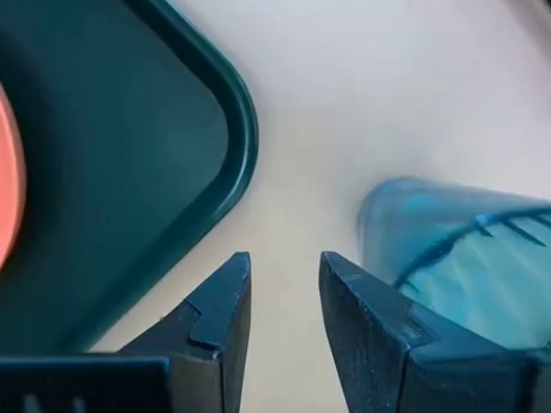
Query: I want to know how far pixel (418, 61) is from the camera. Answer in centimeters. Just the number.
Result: 25.2
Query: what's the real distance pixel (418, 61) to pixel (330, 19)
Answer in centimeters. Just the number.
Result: 6.2
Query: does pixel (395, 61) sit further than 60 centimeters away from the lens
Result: nope
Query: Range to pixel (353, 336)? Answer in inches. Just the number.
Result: 3.2
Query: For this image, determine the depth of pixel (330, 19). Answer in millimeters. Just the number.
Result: 251
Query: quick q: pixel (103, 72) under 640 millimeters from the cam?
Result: yep
